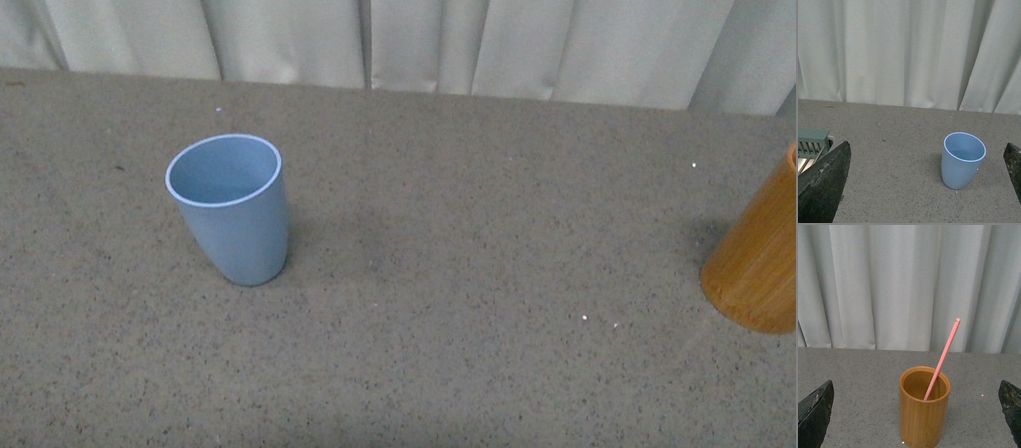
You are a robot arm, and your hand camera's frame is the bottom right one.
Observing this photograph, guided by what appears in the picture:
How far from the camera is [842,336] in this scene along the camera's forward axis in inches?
24.03

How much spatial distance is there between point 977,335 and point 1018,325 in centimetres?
13.0

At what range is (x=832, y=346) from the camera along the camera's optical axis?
0.64 metres

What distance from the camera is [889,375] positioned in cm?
52.6

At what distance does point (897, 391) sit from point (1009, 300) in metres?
0.39

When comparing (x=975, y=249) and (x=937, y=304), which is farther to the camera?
(x=937, y=304)

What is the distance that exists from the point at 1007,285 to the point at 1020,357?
0.733 feet

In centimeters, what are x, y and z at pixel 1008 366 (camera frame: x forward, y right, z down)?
(58.4, 27.9, 8.5)

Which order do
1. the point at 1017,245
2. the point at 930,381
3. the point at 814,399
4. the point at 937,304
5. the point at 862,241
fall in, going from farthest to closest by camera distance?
the point at 937,304 → the point at 1017,245 → the point at 862,241 → the point at 930,381 → the point at 814,399

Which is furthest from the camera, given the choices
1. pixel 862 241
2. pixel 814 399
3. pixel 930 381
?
pixel 862 241

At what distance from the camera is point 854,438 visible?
369 millimetres

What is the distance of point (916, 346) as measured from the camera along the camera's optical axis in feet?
2.06

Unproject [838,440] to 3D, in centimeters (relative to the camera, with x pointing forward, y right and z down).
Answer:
(36.2, -13.3, 19.5)

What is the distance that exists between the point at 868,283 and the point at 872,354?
0.682 ft

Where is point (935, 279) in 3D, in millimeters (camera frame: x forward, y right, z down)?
(560, 71, -158)

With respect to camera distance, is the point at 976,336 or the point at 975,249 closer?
the point at 975,249

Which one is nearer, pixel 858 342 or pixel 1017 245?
pixel 1017 245

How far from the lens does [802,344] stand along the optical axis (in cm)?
62.6

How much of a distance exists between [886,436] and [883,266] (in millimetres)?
402

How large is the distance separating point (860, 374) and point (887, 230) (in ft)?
1.20

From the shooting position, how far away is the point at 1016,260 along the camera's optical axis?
52.1 cm

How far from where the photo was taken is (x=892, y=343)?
63.7 cm

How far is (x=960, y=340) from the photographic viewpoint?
2.073ft
